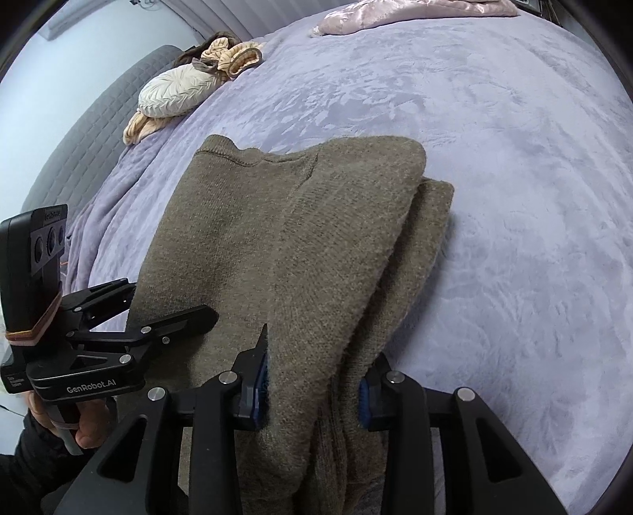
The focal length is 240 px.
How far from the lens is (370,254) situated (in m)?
0.09

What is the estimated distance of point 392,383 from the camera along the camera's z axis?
72mm

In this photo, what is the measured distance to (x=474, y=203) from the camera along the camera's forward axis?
12.1 cm

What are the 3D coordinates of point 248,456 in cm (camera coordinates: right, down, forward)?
(-2.4, 7.2, 7.2)

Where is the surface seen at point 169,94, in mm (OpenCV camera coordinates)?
(-491, -621, 578)

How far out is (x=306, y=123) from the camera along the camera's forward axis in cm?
24.2

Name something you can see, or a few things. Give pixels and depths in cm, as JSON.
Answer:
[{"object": "cream cushion", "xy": [178, 94], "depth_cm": 58.7}]

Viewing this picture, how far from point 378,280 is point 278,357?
4.6 centimetres

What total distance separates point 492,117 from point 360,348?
0.731 feet

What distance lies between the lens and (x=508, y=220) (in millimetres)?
105

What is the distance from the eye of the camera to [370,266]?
3.33 inches

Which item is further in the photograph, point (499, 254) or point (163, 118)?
point (163, 118)

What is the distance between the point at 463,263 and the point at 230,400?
125 mm

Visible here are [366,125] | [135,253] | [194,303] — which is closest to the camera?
[194,303]

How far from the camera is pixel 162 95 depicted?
574 mm

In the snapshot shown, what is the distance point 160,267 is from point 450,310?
0.18 metres

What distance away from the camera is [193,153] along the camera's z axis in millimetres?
403

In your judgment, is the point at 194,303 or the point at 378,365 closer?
the point at 378,365
